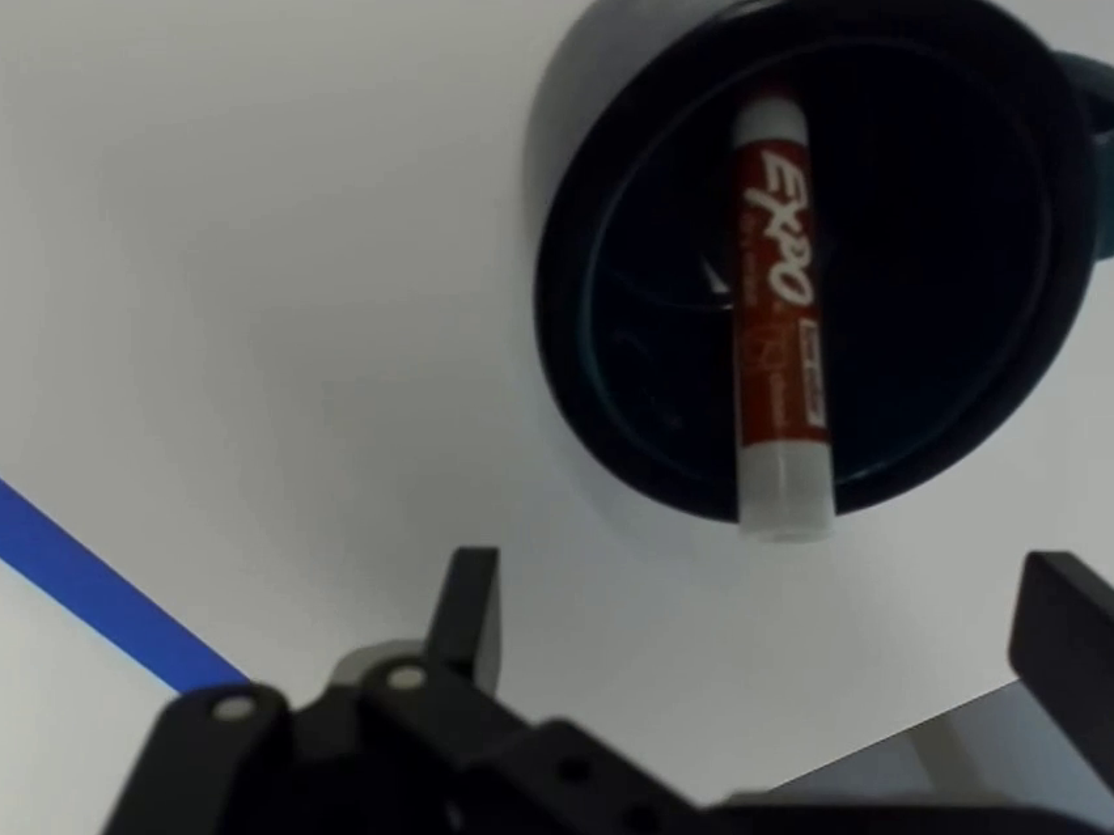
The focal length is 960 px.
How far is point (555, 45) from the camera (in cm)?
22.4
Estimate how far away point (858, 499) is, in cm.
19.6
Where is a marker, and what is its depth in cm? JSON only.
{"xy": [788, 511], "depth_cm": 17.8}
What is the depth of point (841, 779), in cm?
40.2
